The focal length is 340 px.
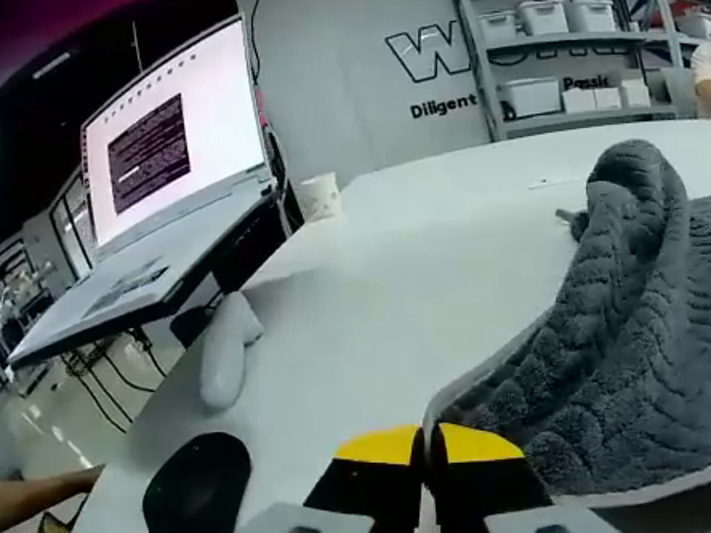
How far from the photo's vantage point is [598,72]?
1.944m

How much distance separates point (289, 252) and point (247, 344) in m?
0.264

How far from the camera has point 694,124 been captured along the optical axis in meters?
0.597

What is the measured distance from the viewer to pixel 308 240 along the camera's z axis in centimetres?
59.6

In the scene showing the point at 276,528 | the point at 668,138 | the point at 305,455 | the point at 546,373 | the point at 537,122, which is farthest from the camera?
the point at 537,122

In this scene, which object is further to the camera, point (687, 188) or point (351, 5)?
point (351, 5)

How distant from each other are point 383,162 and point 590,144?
2.182 metres

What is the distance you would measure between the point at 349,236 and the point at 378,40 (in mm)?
2503

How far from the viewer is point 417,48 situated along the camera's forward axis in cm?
227.8

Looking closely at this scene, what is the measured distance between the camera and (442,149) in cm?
257.8

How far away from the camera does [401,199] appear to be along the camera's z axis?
2.094ft

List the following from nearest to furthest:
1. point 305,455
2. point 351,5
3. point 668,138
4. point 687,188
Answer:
point 305,455
point 687,188
point 668,138
point 351,5

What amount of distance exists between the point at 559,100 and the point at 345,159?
174.2 centimetres

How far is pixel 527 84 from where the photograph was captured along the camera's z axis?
1876 mm

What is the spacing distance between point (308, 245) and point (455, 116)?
7.770 feet

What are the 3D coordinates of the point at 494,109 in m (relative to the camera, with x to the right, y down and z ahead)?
(0.839, -1.018, 1.862)

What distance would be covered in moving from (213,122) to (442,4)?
268.3 centimetres

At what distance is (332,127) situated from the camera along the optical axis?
2616 mm

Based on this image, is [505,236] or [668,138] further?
[668,138]

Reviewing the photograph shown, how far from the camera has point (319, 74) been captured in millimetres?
2457

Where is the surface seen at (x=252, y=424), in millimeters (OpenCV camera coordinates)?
(-80, 113, 221)

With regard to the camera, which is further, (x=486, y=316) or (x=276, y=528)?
(x=486, y=316)

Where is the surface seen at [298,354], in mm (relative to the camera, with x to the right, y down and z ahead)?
(-51, 75, 284)
